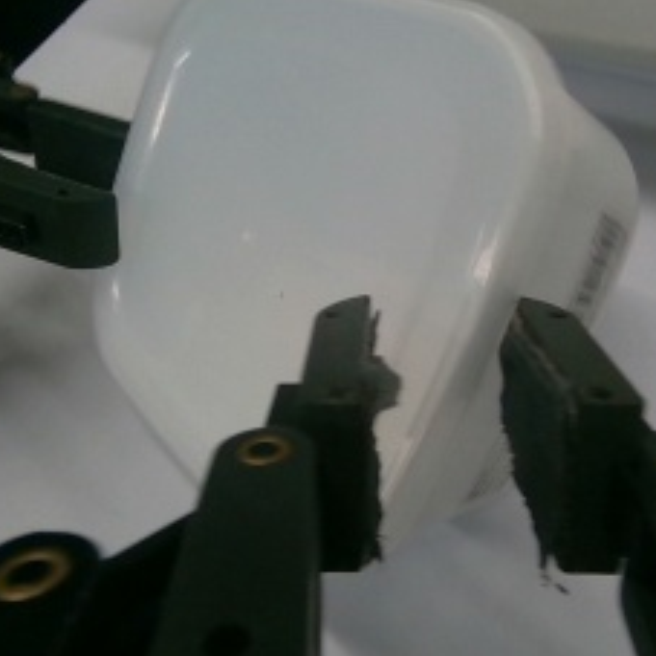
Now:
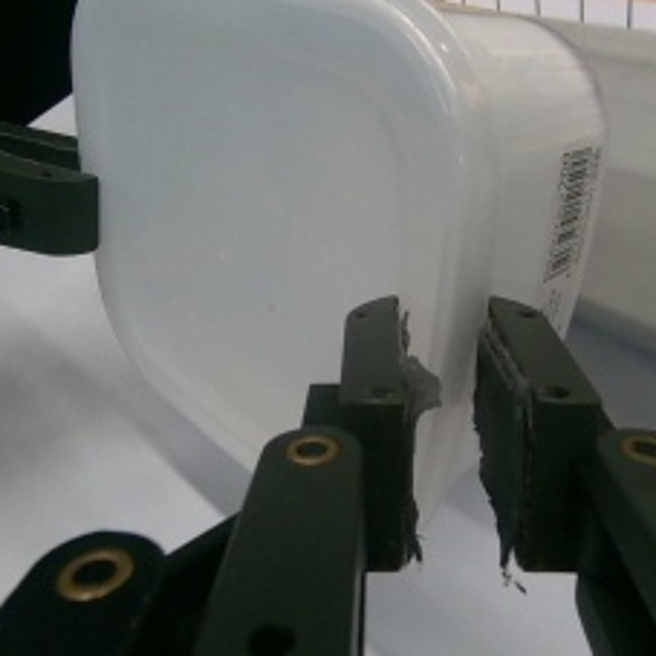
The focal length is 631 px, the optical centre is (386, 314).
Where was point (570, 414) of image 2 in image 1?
on the gripper
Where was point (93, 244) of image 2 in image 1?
moved
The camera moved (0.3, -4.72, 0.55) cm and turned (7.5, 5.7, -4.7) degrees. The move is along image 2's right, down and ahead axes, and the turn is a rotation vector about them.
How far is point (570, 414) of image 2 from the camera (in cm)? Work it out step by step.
In image 1: it moves with the camera, so can't triangulate
Estimated depth ~ 7.3 cm
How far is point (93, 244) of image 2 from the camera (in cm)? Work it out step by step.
In image 1: it moved, so can't triangulate
Estimated depth ~ 17.9 cm
